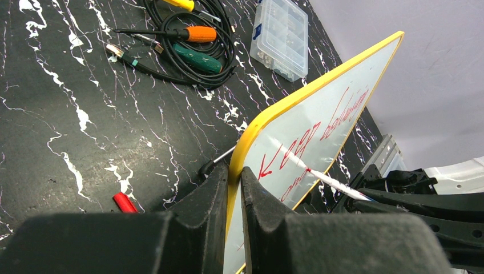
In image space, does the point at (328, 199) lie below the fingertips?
Yes.
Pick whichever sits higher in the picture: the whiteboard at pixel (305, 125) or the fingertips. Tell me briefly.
In the picture, the whiteboard at pixel (305, 125) appears higher than the fingertips.
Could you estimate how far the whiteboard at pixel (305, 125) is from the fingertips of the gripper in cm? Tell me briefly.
Estimated at 7.5 centimeters.
